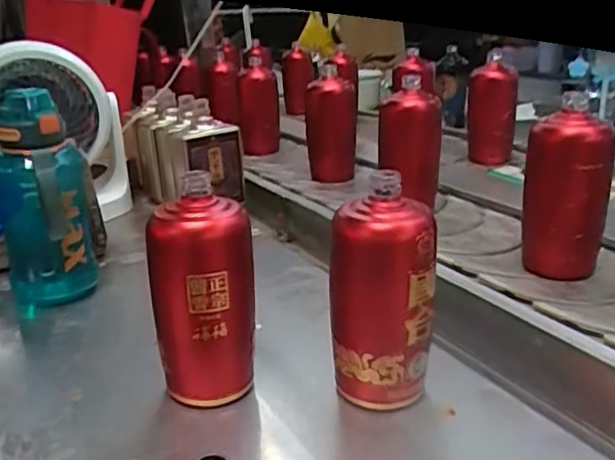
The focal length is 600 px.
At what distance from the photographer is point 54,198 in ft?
1.949

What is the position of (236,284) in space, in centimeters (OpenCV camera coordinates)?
(-5.5, 4.2, 45.9)

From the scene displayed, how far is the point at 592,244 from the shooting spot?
625mm

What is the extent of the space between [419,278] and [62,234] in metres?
0.390

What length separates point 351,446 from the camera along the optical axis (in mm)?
451

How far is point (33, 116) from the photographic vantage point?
1.911ft

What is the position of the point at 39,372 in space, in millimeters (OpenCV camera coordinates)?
(-246, 131, 548)

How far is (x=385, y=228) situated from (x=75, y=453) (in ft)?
0.936

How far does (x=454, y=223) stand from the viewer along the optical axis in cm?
79.1

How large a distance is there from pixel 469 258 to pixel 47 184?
1.512 feet

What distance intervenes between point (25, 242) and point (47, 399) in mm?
235

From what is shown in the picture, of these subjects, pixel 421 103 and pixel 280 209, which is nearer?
pixel 421 103

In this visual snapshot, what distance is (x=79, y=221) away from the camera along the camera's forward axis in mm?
644

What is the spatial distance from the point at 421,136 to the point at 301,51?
90.2cm

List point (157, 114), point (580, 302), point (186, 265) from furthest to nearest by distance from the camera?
point (157, 114) > point (580, 302) > point (186, 265)

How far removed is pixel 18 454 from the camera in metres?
0.436

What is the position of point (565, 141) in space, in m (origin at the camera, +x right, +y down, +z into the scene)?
(0.261, -0.089, 0.604)

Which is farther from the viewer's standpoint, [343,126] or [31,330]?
[343,126]

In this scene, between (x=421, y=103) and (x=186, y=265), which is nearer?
(x=186, y=265)

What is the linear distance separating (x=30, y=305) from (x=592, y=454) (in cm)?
56.1

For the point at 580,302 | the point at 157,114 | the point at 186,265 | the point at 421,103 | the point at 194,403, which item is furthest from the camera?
the point at 157,114

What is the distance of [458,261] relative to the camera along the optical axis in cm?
67.7

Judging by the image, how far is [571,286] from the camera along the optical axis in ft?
2.061
